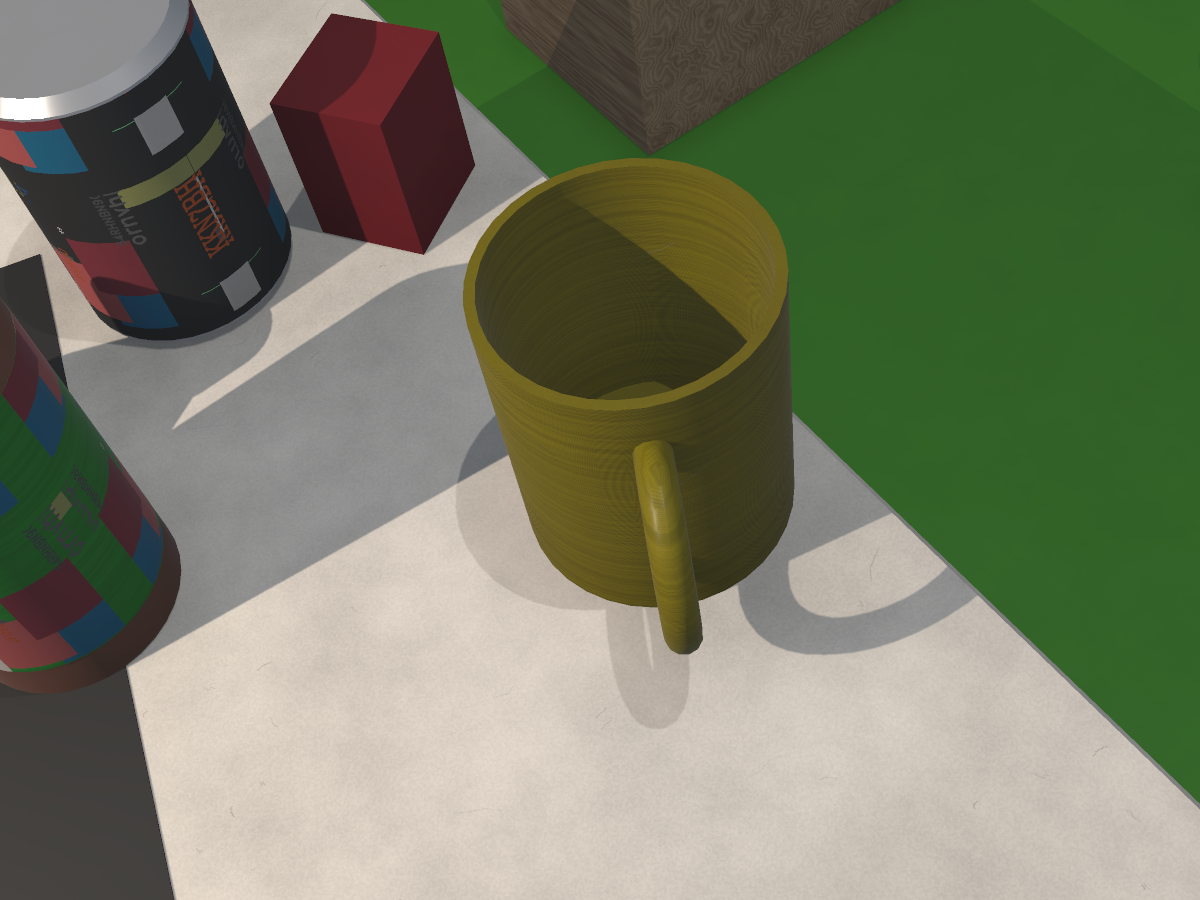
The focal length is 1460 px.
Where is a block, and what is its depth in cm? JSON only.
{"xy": [375, 131], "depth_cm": 46.0}
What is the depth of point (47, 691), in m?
0.43
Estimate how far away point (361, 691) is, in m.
0.42
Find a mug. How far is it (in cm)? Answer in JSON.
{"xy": [632, 325], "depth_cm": 43.6}
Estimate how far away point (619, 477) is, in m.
0.36
